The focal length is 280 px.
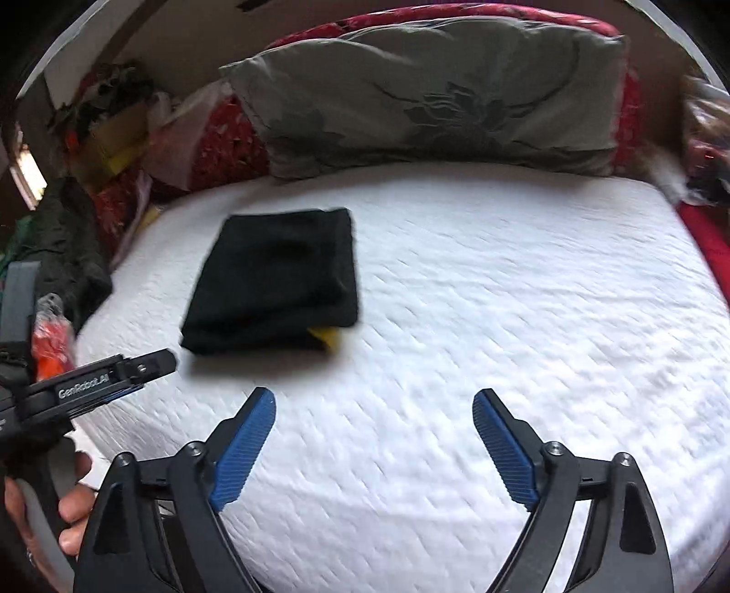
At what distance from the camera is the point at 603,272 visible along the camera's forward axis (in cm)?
21.3

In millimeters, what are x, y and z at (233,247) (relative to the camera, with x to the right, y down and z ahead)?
(-138, -66, 250)

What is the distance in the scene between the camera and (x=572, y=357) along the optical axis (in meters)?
0.180

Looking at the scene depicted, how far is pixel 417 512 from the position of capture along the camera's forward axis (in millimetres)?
151

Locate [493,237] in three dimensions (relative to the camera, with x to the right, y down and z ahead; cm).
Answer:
(12.7, -8.0, 26.6)

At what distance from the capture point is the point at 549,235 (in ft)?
0.837

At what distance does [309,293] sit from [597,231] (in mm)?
330

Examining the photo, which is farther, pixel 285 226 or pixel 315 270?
pixel 285 226

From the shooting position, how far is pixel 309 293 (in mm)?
201

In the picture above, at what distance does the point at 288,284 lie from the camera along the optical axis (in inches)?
8.31

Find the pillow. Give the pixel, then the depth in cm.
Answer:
(434, 96), 29.9 cm

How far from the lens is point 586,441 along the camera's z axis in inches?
5.65

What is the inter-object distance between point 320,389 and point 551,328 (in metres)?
0.195

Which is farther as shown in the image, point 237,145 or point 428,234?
point 237,145

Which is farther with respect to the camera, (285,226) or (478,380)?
(285,226)

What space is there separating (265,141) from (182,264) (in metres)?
0.270

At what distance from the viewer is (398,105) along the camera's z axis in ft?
1.058

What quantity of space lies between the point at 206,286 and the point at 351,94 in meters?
0.333
